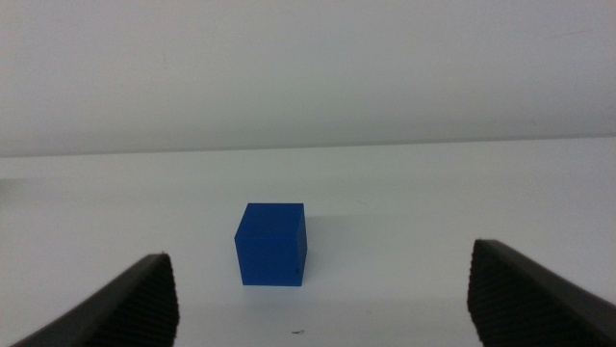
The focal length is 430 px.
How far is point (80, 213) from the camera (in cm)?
46.5
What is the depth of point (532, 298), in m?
0.088
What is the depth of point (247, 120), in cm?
64.7
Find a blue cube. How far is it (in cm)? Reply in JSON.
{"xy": [271, 244], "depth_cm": 34.0}
